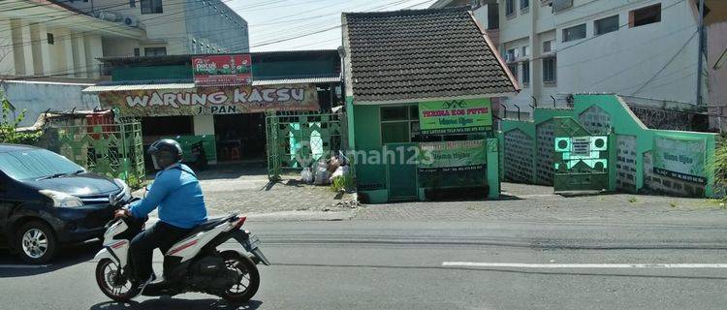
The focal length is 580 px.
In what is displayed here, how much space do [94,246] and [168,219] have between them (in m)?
3.77

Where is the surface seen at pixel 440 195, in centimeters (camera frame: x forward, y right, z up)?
(1501, 198, -103)

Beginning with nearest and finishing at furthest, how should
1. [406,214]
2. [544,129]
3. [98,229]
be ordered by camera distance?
[98,229] → [406,214] → [544,129]

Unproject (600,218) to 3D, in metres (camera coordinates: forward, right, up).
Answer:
(9.70, 3.94, -1.05)

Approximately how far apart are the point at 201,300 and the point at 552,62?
984 inches

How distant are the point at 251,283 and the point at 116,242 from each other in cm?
134

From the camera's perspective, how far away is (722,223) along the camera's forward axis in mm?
8484

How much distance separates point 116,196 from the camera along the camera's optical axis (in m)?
7.84

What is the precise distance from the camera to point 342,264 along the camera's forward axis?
6.82 m

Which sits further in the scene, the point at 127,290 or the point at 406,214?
the point at 406,214

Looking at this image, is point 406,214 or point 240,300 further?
point 406,214

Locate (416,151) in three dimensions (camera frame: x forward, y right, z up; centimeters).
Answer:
(1482, 134, 9)

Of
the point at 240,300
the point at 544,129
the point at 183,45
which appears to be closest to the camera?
the point at 240,300

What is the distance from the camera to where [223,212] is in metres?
11.7

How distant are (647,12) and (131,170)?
1765cm

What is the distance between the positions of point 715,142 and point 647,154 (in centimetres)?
229

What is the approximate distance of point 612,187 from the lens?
1521cm

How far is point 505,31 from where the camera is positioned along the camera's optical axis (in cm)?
3158

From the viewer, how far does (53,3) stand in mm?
31516

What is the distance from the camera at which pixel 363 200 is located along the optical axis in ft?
49.2

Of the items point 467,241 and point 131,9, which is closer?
point 467,241

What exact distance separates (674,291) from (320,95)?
17.8 meters

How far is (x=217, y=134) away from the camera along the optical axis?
2373 centimetres
